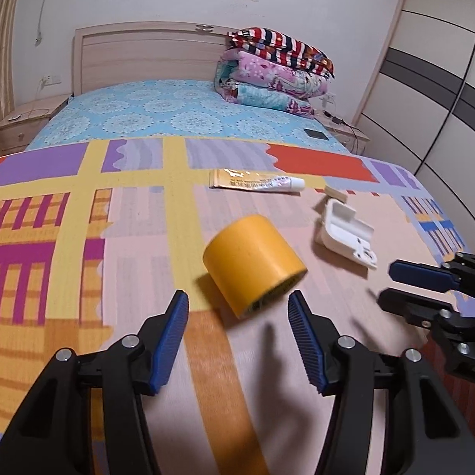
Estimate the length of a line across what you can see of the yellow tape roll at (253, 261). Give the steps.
Physical size ≈ 3.9 cm
Opposite edges: (215, 284), (285, 240)
Apparent size = √((285 - 215)² + (284 - 240)²) = 83 px
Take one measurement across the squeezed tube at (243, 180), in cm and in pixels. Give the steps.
Physical size ≈ 8.4 cm
Opposite edges: (210, 177), (305, 186)
Apparent size = √((305 - 210)² + (186 - 177)²) = 95 px
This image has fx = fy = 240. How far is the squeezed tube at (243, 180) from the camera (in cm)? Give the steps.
Distance = focal length × physical size / apparent size = 240 × 8.4 / 95 = 21.2 cm
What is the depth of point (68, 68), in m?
0.902
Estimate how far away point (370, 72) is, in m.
1.332
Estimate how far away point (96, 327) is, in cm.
10.0
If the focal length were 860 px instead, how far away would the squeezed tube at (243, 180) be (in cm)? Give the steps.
Distance = focal length × physical size / apparent size = 860 × 8.4 / 95 = 76.0 cm
